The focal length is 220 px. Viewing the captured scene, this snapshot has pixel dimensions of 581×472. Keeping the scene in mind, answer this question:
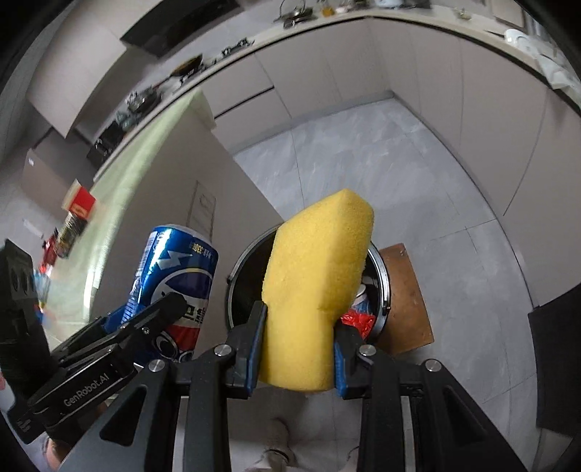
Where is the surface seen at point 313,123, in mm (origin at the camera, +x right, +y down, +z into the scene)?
(187, -1051, 1645)

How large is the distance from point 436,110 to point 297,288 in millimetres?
1400

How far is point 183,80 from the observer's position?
1.326 meters

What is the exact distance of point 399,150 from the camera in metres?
1.173

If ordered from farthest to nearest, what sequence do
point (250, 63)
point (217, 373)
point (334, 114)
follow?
point (334, 114), point (250, 63), point (217, 373)

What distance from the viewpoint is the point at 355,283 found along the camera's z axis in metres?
0.091

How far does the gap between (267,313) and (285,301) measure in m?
0.014

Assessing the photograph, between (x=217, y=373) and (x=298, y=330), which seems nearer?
(x=217, y=373)

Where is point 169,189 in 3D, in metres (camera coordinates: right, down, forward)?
(-0.239, -0.118, 0.379)

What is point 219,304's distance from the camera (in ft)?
1.487

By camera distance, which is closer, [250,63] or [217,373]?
[217,373]

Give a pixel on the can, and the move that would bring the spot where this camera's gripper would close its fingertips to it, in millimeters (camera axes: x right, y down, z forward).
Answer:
(177, 272), offset (-77, -21, 6)

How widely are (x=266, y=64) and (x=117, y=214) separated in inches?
61.82

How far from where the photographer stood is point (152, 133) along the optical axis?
1.193 feet

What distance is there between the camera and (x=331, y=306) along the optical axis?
0.087 meters

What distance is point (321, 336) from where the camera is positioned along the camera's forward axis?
0.083 m

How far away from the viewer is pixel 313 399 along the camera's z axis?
0.800 metres

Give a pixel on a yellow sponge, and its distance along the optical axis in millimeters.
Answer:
[312,287], 90 millimeters

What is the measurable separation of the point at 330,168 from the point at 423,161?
588mm

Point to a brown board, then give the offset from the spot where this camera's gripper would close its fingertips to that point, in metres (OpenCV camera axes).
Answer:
(407, 298), offset (0.262, 0.075, 0.322)
